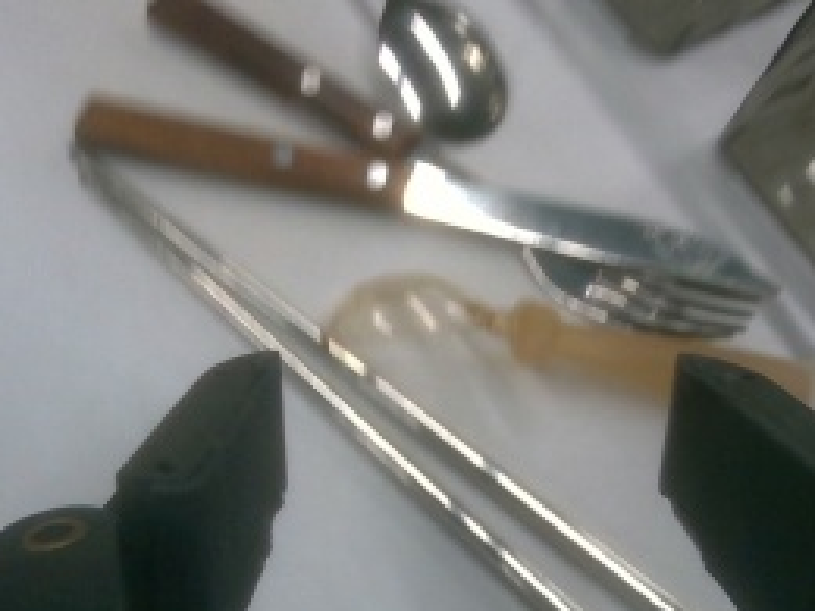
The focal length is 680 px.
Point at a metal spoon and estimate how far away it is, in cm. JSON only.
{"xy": [443, 67], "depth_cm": 21.0}
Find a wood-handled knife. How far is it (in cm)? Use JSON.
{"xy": [409, 189], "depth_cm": 19.3}
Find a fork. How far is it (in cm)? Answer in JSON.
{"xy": [650, 289], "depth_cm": 19.1}
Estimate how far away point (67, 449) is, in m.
0.170
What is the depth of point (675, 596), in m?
0.166
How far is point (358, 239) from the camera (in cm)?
19.7
